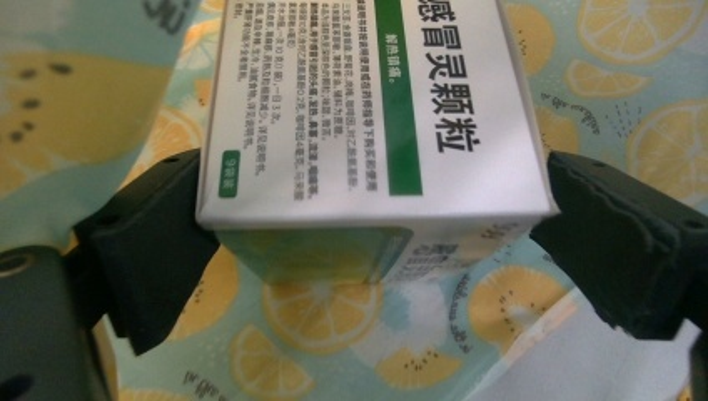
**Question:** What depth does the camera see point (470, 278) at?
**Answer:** Roughly 157 mm

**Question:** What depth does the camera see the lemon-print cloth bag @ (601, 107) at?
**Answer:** Roughly 178 mm

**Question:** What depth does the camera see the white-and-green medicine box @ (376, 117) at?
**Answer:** Roughly 78 mm

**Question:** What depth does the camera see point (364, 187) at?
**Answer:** Roughly 73 mm

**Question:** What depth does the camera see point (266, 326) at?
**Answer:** Roughly 146 mm

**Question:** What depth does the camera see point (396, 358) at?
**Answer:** Roughly 144 mm

